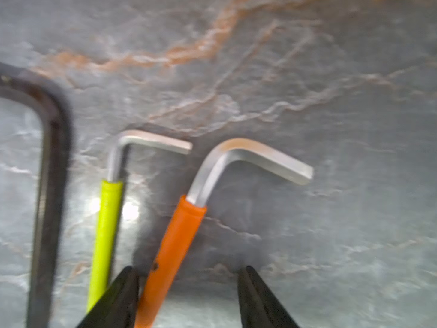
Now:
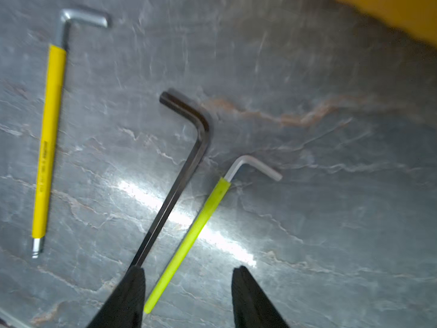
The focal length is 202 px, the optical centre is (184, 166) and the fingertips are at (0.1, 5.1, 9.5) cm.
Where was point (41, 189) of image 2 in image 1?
out of view
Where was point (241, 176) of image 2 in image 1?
[139, 166]
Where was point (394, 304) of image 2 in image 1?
[410, 284]
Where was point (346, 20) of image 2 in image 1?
out of view
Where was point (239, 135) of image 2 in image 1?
[114, 104]
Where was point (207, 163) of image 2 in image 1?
[82, 163]
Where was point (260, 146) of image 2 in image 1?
[152, 111]
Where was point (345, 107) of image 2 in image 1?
[260, 5]
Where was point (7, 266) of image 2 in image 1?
out of view
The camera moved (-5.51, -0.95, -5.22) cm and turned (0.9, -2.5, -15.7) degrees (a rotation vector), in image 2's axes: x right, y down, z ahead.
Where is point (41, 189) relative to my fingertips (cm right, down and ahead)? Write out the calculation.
Same point in image 1: out of view, so can't triangulate
Depth by eye ≈ 15.7 cm
Right of the camera = (x - centre x) * depth / focal length = (41 - 184) * 15.7 / 202 = -11.1 cm
Down from the camera = (y - centre y) * depth / focal length = (189 - 166) * 15.7 / 202 = 1.8 cm
Offset = (right, down, depth) - fingertips = (-11.1, 1.8, 15.7) - (0.1, 5.1, 9.5) = (-11.2, -3.3, 6.2) cm
If I closed now, would that point be between the fingertips? no
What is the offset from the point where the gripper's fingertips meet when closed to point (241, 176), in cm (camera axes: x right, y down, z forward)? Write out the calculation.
Same point in image 1: (139, 166)
Lens distortion: small
Corrected for the turn = (139, 166) rotated by (-0.9, 2.5, 15.7) degrees = (149, 158)
Parallax in x = 149 - 241 = -92 px
Pixels from centre = 149 - 184 = -35 px
Depth = (focal length * move right - pixels from centre * move ahead) / parallax = (202 * (-5.51) - (-35) * (-5.22)) / (-92) = (-1113.02 - 182.7) / (-92) = -1295.72 / (-92) = 14.1 cm
Right of the camera = (x - centre x) * depth / focal length = (241 - 184) * 14.1 / 202 = 4.0 cm
Down from the camera = (y - centre y) * depth / focal length = (176 - 166) * 14.1 / 202 = 0.7 cm
Offset = (right, down, depth) - fingertips = (4.0, 0.7, 14.1) - (0.1, 5.1, 9.5) = (3.9, -4.4, 4.6) cm
If I closed now, would that point be between the fingertips? no
